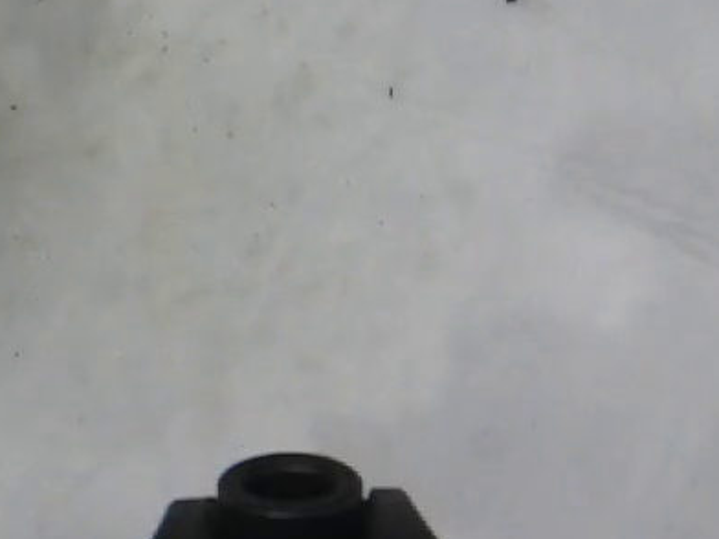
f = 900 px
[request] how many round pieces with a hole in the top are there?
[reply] just one
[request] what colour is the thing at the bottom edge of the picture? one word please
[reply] black
[request] Give me the depth of the point at (521,497). Report lengths in cm.
[reply] 24.4cm
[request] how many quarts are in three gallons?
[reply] 12 quarts
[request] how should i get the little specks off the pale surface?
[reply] wipe or brush them off gently
